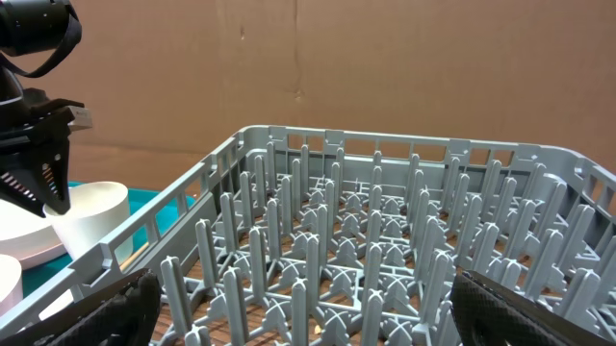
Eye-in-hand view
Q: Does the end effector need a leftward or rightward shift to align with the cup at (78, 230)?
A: Looks like left.
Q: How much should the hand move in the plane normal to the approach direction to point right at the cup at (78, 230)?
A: Move the gripper 23.1 cm to the left and 11.3 cm down.
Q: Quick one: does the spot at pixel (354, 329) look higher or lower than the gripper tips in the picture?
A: The spot at pixel (354, 329) is lower in the picture.
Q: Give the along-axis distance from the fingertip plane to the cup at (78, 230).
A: It's 18.7 cm.
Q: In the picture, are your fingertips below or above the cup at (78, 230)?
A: In the picture, the fingertips are below the cup at (78, 230).
